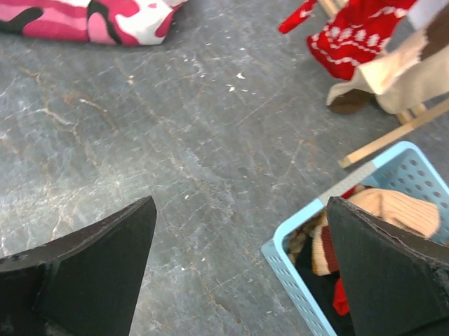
Operator: Can you say whether the gripper must move left to come in line with the pink camouflage cloth near x=124, y=22, which is not moving?
Options: Yes | No
Robot: Yes
Operator: I need the pink camouflage cloth near x=124, y=22 at the blue basket near x=401, y=171. Do I move it left or right in the picture?
Options: right | left
Robot: right
Operator: Would 7 centimeters of travel straight ahead put the fingertips short of the blue basket near x=401, y=171?
Options: No | Yes
Robot: Yes
Operator: Tell me if the pink camouflage cloth near x=124, y=22 is up or down from the blue basket near x=401, y=171 in this photo.
Options: up | down
Robot: up
